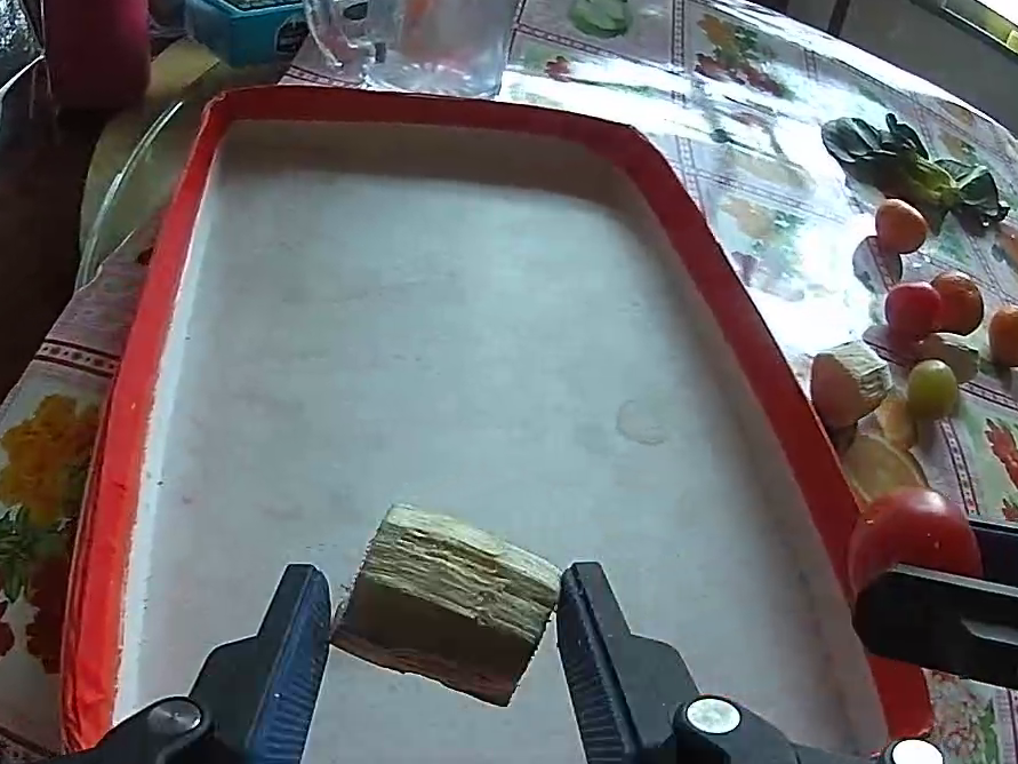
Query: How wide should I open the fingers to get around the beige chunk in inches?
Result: 1.3 inches
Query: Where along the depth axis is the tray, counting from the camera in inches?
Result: 10.0 inches
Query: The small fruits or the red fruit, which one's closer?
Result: the red fruit
